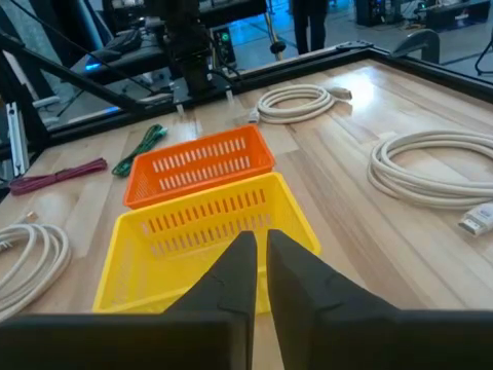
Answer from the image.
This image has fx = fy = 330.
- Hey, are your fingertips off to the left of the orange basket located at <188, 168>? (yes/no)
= No
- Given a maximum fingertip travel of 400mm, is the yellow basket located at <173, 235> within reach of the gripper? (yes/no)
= Yes
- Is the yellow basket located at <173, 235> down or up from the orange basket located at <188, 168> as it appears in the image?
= down
